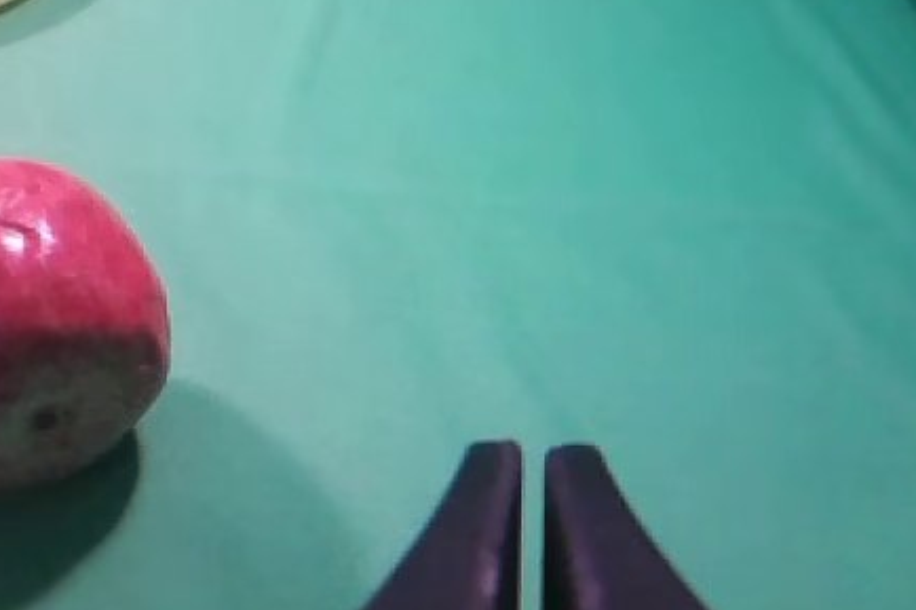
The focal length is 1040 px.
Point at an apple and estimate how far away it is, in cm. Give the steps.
Pixel: (7, 323)
Opposite edges: (11, 159), (11, 488)
Span in pixels = 488 - 159 = 329 px
Real span: about 8.0 cm
Distance from the camera = focal length * real span / span in pixels = 1040 * 8.0 / 329 = 25.3 cm
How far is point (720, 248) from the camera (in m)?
0.38
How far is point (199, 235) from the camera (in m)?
0.36
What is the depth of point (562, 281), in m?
0.36
